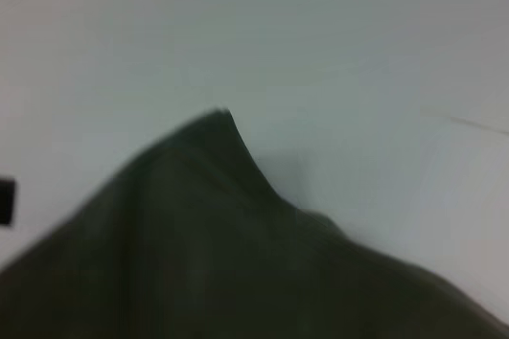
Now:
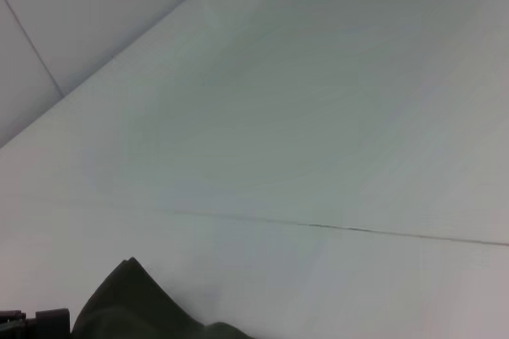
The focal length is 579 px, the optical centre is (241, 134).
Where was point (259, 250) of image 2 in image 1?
[371, 137]
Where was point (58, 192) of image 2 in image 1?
[106, 16]
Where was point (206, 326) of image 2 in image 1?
[299, 209]
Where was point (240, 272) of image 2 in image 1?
[345, 157]
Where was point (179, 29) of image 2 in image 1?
out of view
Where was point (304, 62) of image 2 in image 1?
out of view
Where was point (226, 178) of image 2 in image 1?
[324, 43]
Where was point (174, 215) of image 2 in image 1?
[255, 73]
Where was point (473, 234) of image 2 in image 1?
out of view
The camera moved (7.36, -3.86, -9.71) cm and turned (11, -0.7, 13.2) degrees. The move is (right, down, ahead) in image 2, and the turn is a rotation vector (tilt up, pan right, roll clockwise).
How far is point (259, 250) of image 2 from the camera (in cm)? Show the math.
Same point in image 1: (371, 137)
Lens distortion: small
Without the rotation = (371, 137) rotated by (-11, 0.7, -13.2) degrees = (390, 217)
Parallax in x = 390 - 259 = 131 px
Pixels from centre = 390 - 241 = 149 px
Depth = (focal length * move right - pixels from centre * move ahead) / parallax = (579 * 7.36 - 149 * (-9.71)) / 131 = (4261.44 - (-1446.79)) / 131 = 5708.23 / 131 = 43.6 cm
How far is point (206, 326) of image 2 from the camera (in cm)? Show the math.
Same point in image 1: (299, 209)
Lens distortion: small
Without the rotation = (299, 209) rotated by (-11, 0.7, -13.2) degrees = (338, 308)
Parallax in x = 338 - 206 = 132 px
Pixels from centre = 338 - 241 = 97 px
Depth = (focal length * move right - pixels from centre * move ahead) / parallax = (579 * 7.36 - 97 * (-9.71)) / 132 = (4261.44 - (-941.87)) / 132 = 5203.31 / 132 = 39.4 cm
